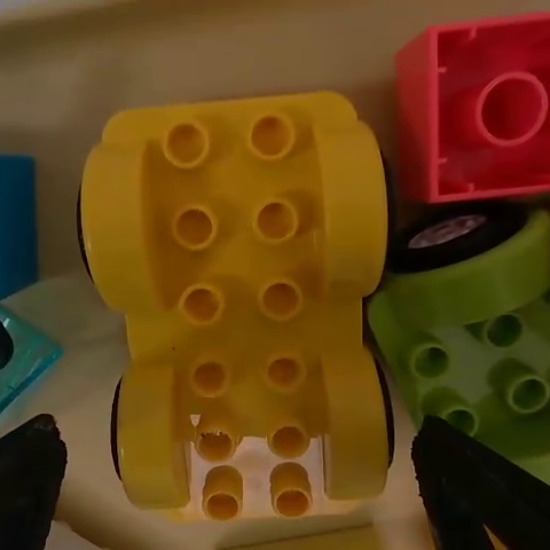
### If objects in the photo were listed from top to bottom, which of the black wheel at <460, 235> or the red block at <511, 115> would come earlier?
the red block

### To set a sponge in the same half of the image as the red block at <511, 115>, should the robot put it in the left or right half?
right

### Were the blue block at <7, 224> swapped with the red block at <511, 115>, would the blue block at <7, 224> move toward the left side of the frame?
no

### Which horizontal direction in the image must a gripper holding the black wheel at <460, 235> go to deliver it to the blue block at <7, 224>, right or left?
left

